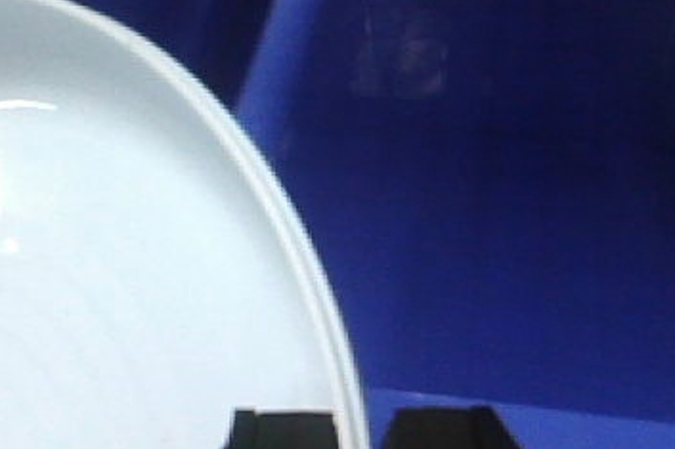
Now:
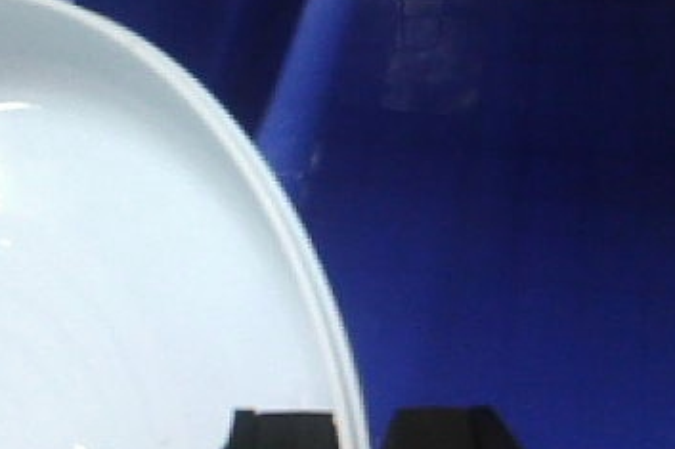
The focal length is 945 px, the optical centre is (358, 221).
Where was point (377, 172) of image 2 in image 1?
[347, 156]
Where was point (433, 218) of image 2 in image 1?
[401, 198]
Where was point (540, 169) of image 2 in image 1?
[504, 149]
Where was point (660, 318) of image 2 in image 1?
[619, 288]
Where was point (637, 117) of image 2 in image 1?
[597, 99]
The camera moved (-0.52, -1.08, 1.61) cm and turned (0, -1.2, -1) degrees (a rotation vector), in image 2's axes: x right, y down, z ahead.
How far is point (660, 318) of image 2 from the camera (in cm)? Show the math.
Same point in image 1: (619, 288)
Lens distortion: small
With the camera's turn undone = (619, 288) rotated by (0, 1.2, 1) degrees = (639, 293)
Shift in y = 293 - 318 = -25 px
Pixels from centre = 293 - 221 = 72 px
Depth = (focal length × move down - pixels from centre × move ahead) / shift = (945 × (-1.08) - 72 × 1.61) / (-25) = (-1020.6 - 115.92) / (-25) = -1136.52 / (-25) = 45.5 cm
